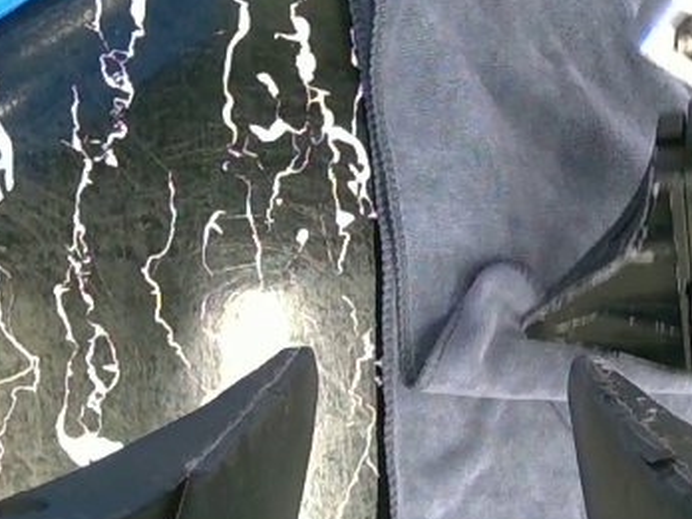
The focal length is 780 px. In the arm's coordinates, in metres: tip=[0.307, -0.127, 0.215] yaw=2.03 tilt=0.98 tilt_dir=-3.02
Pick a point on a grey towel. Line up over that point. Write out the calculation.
Grey towel: at (514, 98)
Spot straight below the gripper: (237, 328)
Gap right in the picture ≈ 0.134 m
Gap up in the picture ≈ 0.115 m
Picture right, in the arm's axes = (cos(yaw), sin(yaw)) = (cos(2.03), sin(2.03)) = (-0.443, 0.896)
Picture up, in the arm's axes = (-sin(yaw), cos(yaw)) = (-0.896, -0.443)
Move = gap right × picture right + gap up × picture up = 0.134 × (-0.443, 0.896) + 0.115 × (-0.896, -0.443) = (-0.162, 0.069) m
Goal = tip + move = (0.307, -0.127) + (-0.162, 0.069) = (0.145, -0.058) m
Length of the move = √((-0.162)² + 0.069²) = 0.176 m
Already lined up (within 0.02 m)? 0.176 ≥ 0.02, so no
